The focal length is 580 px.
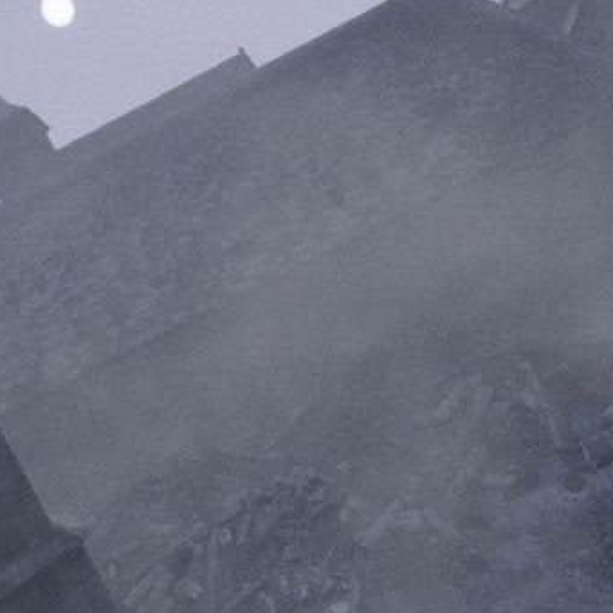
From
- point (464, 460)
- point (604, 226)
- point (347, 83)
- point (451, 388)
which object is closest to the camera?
point (464, 460)

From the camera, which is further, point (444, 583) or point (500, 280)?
point (500, 280)

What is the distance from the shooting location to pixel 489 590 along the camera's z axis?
583cm

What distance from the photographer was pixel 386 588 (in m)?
5.90

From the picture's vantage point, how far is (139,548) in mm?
8690

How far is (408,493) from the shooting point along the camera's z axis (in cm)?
763

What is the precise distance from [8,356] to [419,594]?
42.2 feet

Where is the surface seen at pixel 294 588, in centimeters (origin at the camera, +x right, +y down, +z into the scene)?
(-18, 326, 676)

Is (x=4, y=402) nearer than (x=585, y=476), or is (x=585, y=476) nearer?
(x=585, y=476)

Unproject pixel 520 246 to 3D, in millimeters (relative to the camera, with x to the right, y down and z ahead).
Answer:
(5222, -1538, 15452)

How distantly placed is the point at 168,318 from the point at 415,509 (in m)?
8.72

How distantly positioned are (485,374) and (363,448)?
2.12 m

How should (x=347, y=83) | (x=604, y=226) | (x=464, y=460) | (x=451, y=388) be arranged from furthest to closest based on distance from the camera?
(x=347, y=83) → (x=604, y=226) → (x=451, y=388) → (x=464, y=460)

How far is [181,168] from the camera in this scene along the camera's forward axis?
704 inches

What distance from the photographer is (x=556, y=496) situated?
6.74m

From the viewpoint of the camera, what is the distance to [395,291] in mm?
15048

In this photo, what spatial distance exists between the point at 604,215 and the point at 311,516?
12.0m

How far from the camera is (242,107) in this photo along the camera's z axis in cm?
1913

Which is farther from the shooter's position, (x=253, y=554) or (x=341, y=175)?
(x=341, y=175)

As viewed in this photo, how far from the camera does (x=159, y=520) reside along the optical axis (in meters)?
9.88

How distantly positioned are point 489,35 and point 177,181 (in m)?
10.3

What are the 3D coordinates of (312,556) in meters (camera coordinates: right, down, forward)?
(0.03, 3.07, 7.24)

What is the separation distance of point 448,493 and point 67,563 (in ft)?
14.3
